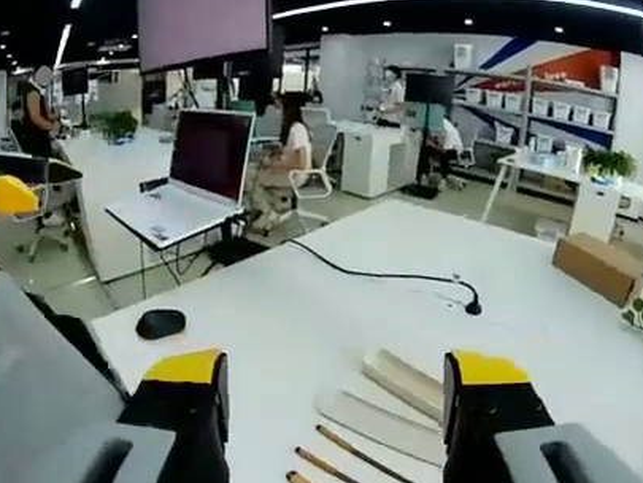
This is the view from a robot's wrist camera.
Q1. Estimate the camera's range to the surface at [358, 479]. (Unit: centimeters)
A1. 34.0 cm

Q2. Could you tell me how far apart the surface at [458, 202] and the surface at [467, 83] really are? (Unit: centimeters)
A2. 281.1 cm

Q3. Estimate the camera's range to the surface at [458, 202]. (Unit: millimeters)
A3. 4141 mm

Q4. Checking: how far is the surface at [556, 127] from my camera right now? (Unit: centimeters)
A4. 427.3 cm

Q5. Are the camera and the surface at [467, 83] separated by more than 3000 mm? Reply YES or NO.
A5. YES

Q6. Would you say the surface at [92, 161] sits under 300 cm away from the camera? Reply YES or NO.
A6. YES

